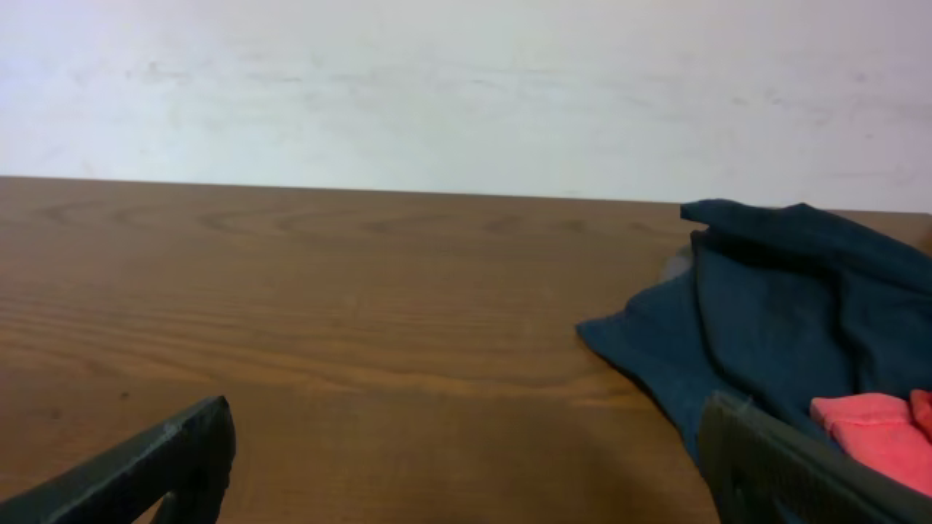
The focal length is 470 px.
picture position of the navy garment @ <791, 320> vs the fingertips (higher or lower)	Higher.
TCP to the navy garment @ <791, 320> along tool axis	21.2 cm.
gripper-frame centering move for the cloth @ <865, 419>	Right: 22.5 cm, down: 11.9 cm.
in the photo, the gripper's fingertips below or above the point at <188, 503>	Above.
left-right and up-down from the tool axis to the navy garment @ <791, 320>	Right: 23.1 cm, down: 10.5 cm.
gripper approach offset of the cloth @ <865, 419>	13.1 cm.
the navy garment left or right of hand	Right.
